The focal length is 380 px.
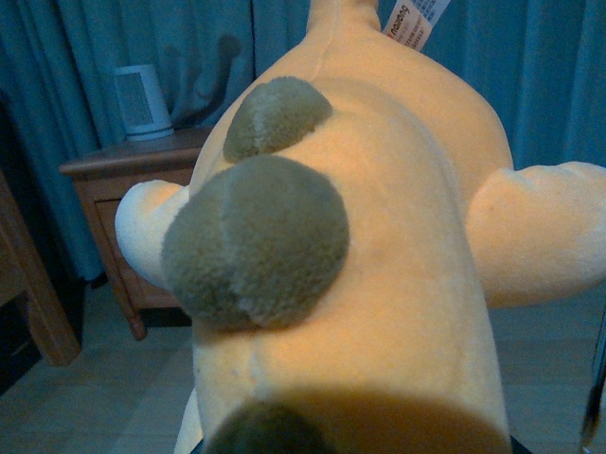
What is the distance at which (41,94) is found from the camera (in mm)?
1085

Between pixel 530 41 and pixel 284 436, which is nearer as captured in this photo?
pixel 284 436

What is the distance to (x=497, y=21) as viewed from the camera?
3.105ft

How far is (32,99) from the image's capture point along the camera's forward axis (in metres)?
1.083

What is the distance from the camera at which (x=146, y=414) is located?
2.684 ft

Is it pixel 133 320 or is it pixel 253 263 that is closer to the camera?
pixel 253 263

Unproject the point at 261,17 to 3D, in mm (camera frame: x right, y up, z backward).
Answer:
(-108, 560, -979)

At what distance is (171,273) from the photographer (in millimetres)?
75

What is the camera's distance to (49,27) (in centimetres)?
99.9

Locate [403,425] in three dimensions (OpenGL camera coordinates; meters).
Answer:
(0.020, -0.039, -0.076)

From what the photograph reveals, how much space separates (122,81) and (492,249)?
3.498 ft

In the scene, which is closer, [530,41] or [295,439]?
[295,439]

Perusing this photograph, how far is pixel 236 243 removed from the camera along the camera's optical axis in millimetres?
72

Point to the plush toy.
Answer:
(360, 245)

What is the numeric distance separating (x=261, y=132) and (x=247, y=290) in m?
0.032

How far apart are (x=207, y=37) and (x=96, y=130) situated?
452mm

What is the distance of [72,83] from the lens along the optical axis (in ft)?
3.489

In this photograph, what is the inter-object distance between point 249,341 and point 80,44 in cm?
122.7
